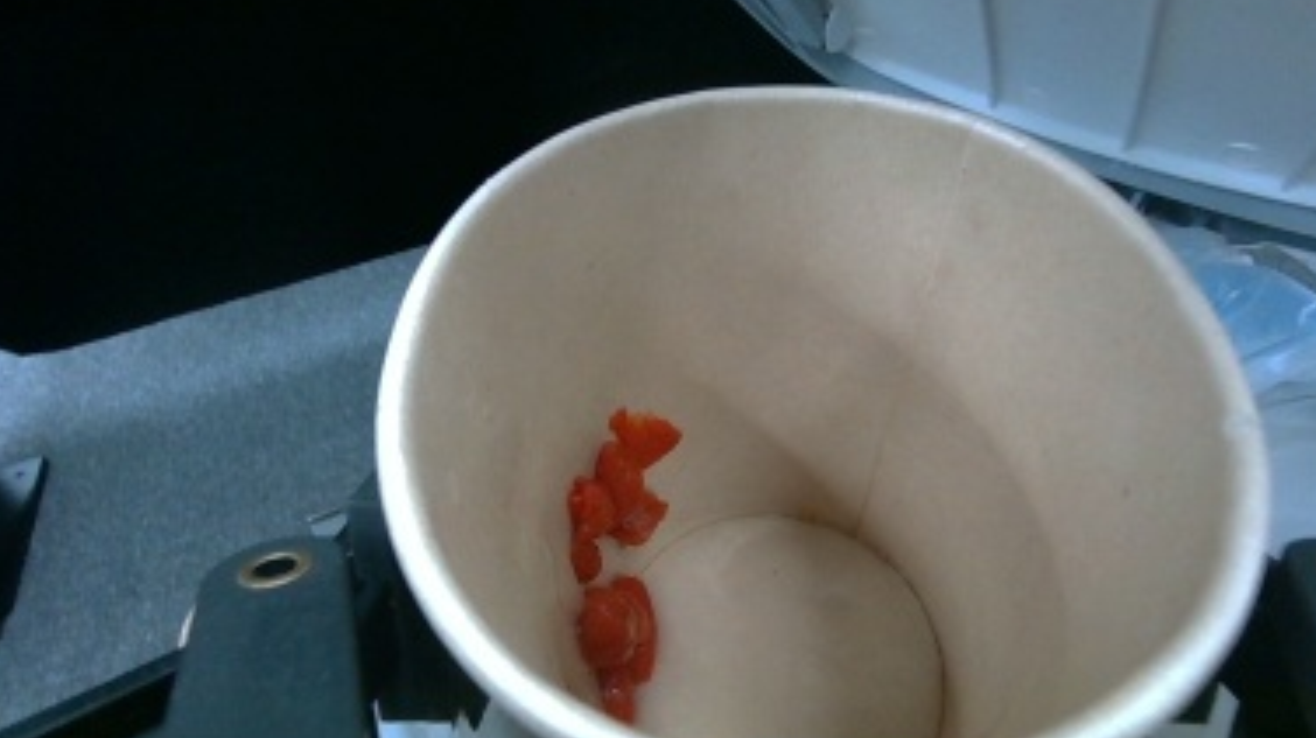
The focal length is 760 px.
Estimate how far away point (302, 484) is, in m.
1.224
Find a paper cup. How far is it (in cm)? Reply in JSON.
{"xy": [799, 435], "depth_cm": 16.3}
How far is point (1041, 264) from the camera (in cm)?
9.4
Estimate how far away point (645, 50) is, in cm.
111.1
